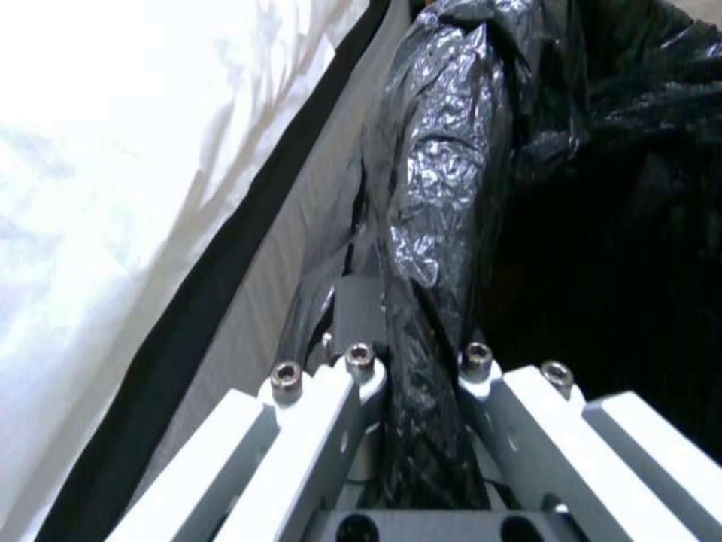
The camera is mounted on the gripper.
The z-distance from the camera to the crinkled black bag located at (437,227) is 11.1 centimeters.
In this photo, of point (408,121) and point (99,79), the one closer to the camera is point (408,121).
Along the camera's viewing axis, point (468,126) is 12.1 centimeters out.
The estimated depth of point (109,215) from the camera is 27.4 centimeters.
